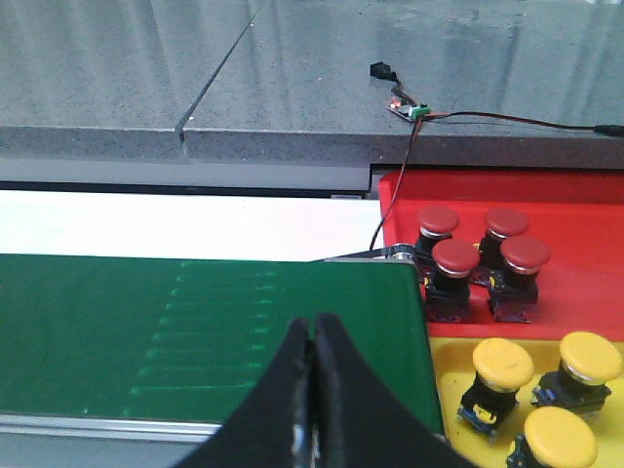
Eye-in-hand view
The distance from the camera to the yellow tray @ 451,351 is 38.8 centimetres.
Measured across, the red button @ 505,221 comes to 3.5 centimetres.
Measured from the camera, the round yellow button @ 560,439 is 27.2 centimetres away.
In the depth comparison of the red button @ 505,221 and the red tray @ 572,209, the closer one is the red button.
